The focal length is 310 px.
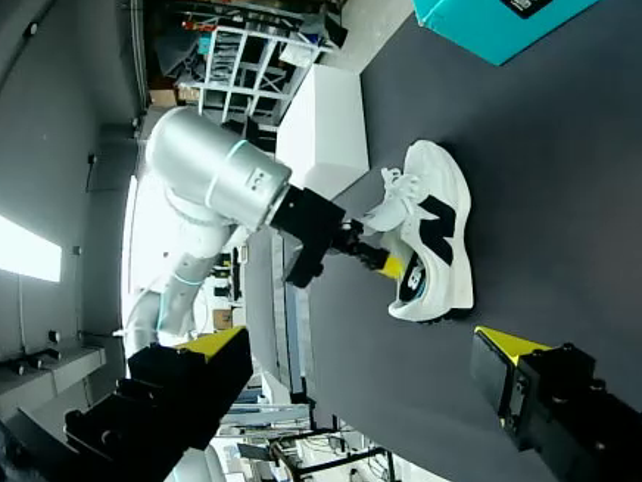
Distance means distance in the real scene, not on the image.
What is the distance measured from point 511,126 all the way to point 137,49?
4834 mm

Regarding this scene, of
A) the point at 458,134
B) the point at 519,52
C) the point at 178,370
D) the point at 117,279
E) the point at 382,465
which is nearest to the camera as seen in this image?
the point at 178,370

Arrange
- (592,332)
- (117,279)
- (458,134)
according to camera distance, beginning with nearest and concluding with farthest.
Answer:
(592,332) → (458,134) → (117,279)

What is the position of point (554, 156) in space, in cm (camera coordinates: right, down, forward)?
(28.1, -9.9, 28.7)

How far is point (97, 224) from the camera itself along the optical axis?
4063mm

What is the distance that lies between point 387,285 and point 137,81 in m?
5.217

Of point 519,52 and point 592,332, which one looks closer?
point 592,332

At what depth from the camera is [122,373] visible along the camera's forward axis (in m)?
3.916

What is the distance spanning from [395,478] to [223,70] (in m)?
4.594

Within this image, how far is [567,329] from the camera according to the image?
10.45 inches

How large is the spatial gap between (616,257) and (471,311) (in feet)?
0.771

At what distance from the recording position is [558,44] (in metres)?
0.250

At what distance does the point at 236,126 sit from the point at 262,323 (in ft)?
10.585

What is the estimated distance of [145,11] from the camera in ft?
8.964

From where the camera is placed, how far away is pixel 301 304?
118.4 centimetres

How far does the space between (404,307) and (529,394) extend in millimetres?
364

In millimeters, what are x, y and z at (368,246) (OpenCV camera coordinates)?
(63, 8, 408)

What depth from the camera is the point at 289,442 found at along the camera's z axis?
4.192 metres

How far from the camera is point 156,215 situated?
14.477ft

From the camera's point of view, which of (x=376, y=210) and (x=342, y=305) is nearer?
(x=376, y=210)

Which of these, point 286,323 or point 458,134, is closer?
point 458,134

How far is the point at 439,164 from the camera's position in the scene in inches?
17.09

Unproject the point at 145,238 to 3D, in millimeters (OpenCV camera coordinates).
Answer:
(-2800, -1, 4338)
